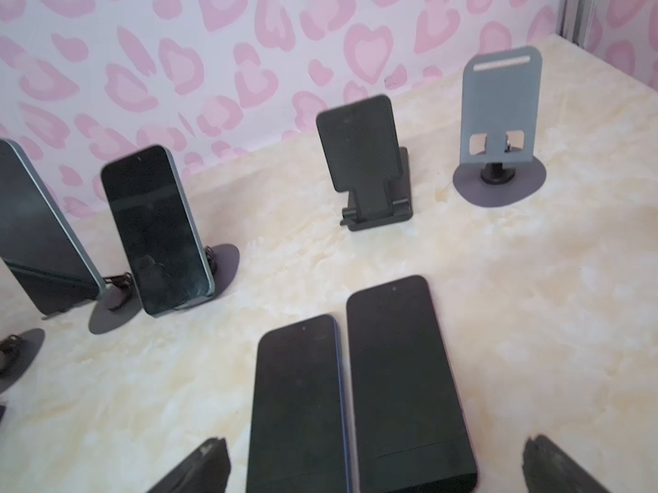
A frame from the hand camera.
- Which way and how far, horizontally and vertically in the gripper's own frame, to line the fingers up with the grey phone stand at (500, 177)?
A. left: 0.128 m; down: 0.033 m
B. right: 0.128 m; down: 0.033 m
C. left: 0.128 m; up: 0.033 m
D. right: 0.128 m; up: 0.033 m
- D
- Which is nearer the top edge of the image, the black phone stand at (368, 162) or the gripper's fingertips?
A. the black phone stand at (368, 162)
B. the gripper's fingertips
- A
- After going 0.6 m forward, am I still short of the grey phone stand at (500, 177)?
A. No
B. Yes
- A
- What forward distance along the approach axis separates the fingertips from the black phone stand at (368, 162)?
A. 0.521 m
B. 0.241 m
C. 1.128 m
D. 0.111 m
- B
